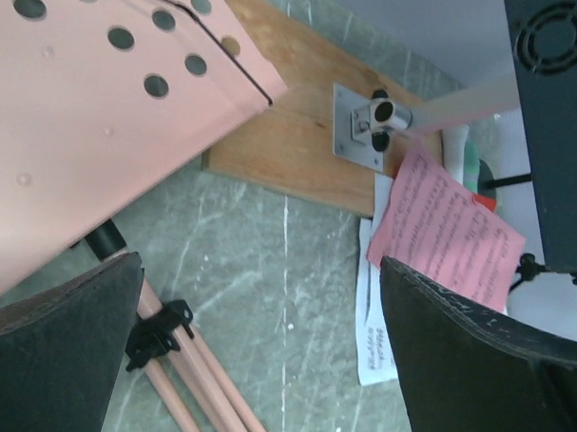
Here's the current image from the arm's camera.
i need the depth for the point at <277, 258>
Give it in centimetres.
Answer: 45.3
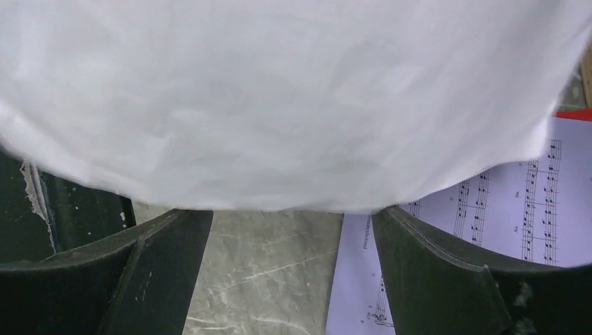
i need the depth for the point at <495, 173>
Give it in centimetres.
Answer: 24.4
